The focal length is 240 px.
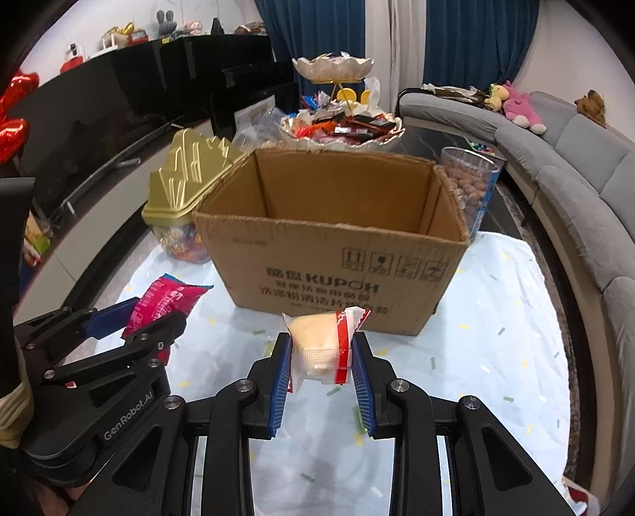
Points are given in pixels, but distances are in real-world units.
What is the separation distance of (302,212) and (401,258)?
0.207m

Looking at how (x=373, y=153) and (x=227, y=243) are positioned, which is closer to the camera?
(x=227, y=243)

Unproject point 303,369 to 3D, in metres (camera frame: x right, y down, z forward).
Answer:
(-0.008, 0.046, 0.111)

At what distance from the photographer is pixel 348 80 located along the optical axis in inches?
17.10

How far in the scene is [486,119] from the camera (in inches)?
48.47

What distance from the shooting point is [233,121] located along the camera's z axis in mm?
1664

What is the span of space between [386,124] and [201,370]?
55.5cm

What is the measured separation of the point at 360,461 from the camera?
0.605 feet

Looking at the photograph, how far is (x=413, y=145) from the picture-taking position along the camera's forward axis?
68.0 cm

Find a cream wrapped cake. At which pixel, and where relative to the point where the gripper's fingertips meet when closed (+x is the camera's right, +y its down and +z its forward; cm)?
(324, 343), offset (0.0, -0.3, -1.7)

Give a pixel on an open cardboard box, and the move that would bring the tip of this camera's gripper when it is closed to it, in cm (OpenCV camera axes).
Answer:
(337, 266), offset (1.3, -4.2, 7.1)

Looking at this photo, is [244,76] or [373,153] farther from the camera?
[244,76]

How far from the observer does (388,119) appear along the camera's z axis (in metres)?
0.492

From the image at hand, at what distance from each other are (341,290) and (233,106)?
193.2 cm

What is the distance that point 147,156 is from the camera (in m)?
1.005

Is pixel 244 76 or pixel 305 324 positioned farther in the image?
pixel 244 76

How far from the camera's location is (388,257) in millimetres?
179

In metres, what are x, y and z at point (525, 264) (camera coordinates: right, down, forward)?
(0.361, -0.016, 0.322)

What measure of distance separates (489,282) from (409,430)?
351 mm
